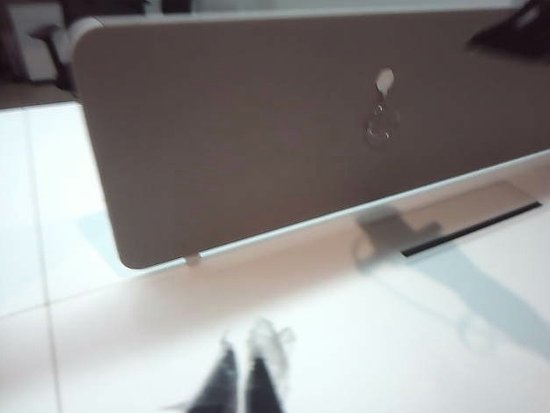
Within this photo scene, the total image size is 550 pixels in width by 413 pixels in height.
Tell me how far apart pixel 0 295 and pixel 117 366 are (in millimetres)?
215

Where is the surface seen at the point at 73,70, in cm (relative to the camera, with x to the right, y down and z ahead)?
(-19.5, -13.2, 39.3)

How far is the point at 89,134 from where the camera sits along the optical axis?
1.429 ft

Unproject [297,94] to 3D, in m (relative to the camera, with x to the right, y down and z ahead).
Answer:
(0.030, -0.149, 0.532)

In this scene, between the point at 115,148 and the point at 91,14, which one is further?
the point at 91,14

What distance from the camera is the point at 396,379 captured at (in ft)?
1.572

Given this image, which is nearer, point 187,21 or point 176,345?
point 187,21

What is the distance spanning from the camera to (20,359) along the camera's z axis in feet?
1.567

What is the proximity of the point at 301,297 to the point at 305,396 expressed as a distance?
147mm

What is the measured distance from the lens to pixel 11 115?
39.73 inches

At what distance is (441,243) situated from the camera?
2.261 feet

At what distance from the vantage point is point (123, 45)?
1.314ft

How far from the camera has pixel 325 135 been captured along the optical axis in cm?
59.3

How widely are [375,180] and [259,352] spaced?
36.7 cm

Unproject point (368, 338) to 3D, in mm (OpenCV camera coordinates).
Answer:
(122, 173, 524)

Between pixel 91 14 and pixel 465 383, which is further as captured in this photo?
pixel 91 14

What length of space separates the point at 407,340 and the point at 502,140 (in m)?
0.535

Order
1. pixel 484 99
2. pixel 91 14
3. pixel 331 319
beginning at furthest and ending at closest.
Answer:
pixel 91 14 > pixel 484 99 > pixel 331 319

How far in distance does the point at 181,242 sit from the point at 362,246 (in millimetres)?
299

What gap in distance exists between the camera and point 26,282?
0.575 meters

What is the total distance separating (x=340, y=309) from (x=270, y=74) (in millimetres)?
330

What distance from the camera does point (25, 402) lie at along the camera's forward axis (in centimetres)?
43.7

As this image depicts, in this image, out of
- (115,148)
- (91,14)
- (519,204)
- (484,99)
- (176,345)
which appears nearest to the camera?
(115,148)
